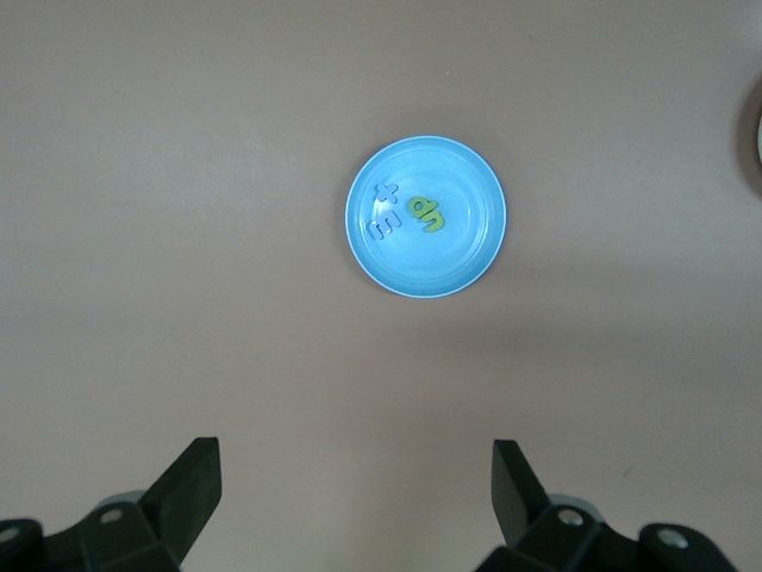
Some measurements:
Edge to edge, how wide is the blue plate?
A: 20 cm B: 33 cm C: 12 cm
Answer: A
Where along the depth axis is the blue plate, counting from the camera?
A: 39 cm B: 59 cm C: 89 cm
Answer: B
